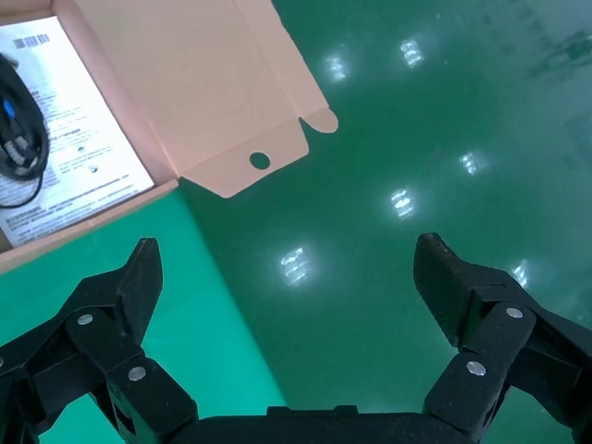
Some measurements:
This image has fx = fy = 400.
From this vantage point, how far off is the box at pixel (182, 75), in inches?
Approximately 17.1 inches.
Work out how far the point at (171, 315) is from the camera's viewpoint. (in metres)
The camera is 0.413 metres from the point at (171, 315).
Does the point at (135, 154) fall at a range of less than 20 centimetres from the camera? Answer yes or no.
no
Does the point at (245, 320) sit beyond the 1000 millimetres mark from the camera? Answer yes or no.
no
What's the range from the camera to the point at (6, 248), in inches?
13.2 inches from the camera.
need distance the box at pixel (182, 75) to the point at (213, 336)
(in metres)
0.288 metres or so.
